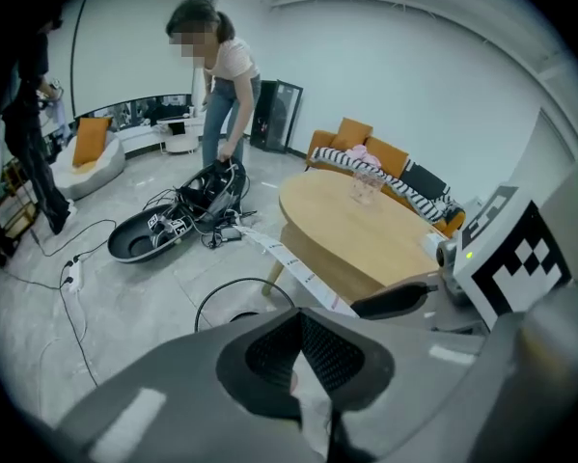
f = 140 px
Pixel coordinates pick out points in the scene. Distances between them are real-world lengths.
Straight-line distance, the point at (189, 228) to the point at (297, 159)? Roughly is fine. ~2.0 m
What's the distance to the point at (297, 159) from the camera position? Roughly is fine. ~2.2 m
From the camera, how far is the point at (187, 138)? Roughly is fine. ~1.6 m
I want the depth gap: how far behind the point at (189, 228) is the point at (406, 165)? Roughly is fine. ~0.7 m
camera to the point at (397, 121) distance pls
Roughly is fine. ~1.2 m
